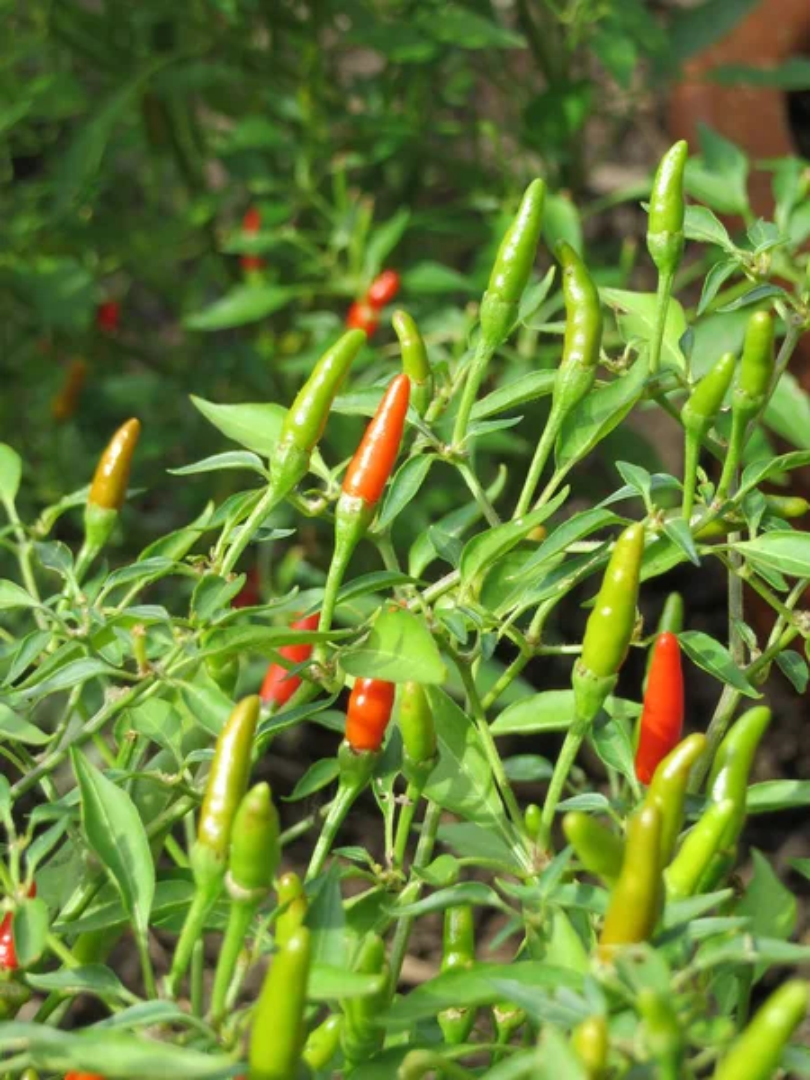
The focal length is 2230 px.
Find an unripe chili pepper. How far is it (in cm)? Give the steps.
Pixel: (312, 413)
Edge pixels: (276, 492), (351, 330)
Size in pixels = √((351 − 276)² + (492 − 330)²) = 179 px
True size ≈ 3.4 cm
Distance = focal length × true size / size in pixels = 2230 × 3.4 / 179 = 42.4 cm
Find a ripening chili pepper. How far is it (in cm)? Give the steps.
Pixel: (569, 364)
Edge pixels: (526, 512), (584, 263)
Size in pixels = √((584 − 526)² + (512 − 263)²) = 256 px
True size ≈ 4.9 cm
Distance = focal length × true size / size in pixels = 2230 × 4.9 / 256 = 42.7 cm
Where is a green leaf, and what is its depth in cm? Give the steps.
Pixel: (117, 839)
Edge pixels: (76, 749), (144, 938)
Size in pixels = √((144 − 76)² + (938 − 749)²) = 201 px
True size ≈ 3.6 cm
Distance = focal length × true size / size in pixels = 2230 × 3.6 / 201 = 39.9 cm
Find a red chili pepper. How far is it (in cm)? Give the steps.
Pixel: (661, 708)
Edge pixels: (648, 782), (672, 634)
Size in pixels = √((672 − 648)² + (782 − 634)²) = 150 px
True size ≈ 2.8 cm
Distance = focal length × true size / size in pixels = 2230 × 2.8 / 150 = 41.6 cm
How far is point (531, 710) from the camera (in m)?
0.462
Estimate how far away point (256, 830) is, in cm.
35.9
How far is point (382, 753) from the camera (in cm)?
43.7
